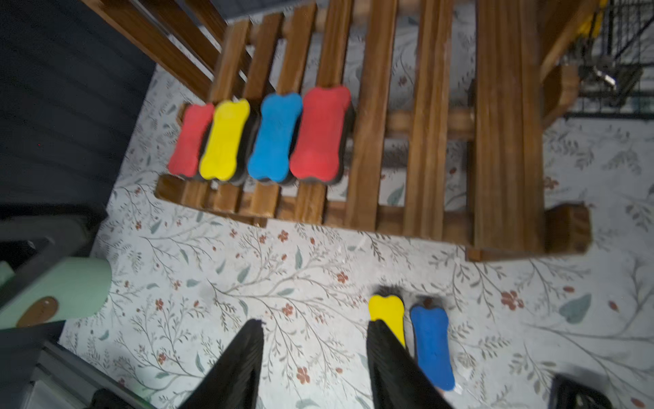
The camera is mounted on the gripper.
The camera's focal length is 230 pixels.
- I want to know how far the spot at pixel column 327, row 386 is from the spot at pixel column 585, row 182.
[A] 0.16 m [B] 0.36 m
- B
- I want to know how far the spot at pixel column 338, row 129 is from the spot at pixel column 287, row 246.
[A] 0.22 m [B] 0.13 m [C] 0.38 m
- A
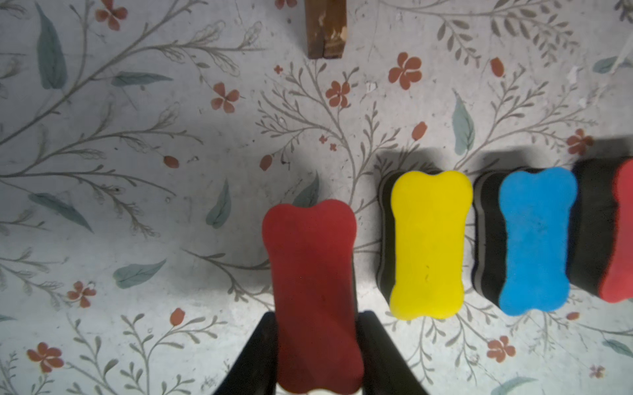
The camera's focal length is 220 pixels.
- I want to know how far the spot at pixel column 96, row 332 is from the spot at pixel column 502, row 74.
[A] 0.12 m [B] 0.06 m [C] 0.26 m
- C
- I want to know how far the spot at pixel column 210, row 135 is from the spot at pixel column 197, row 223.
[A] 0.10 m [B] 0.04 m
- B
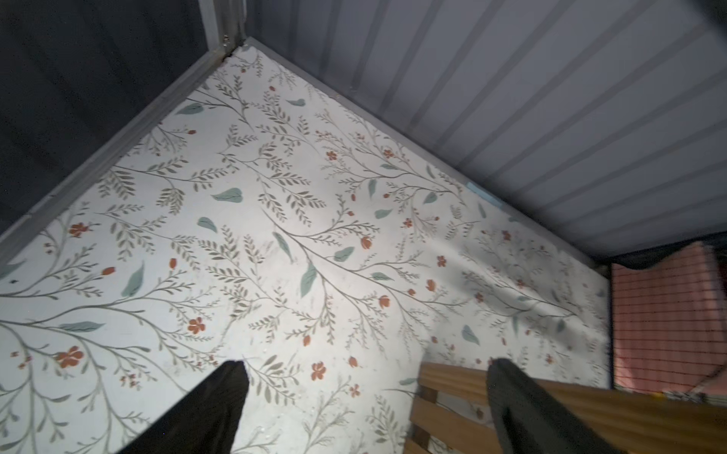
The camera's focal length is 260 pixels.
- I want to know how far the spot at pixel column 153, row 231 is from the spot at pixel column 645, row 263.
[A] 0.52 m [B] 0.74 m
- B
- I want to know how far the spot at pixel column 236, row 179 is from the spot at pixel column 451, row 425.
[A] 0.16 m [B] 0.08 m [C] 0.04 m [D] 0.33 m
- D
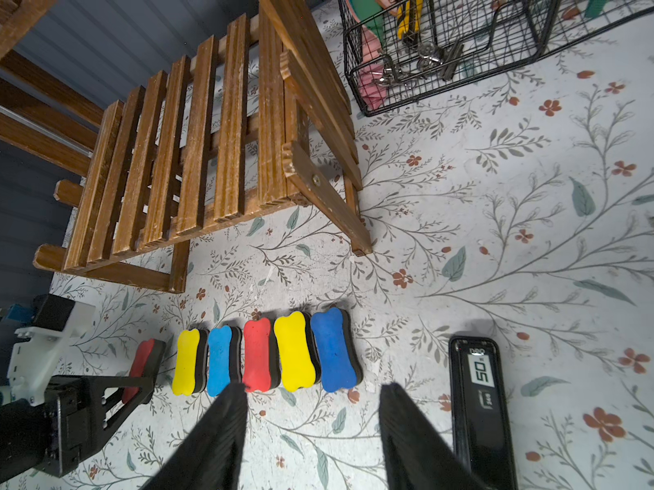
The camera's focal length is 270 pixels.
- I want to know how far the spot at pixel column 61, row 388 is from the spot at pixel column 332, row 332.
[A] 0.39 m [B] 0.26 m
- B
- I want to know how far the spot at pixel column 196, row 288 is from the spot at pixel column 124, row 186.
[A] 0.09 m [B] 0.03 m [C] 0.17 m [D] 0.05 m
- C
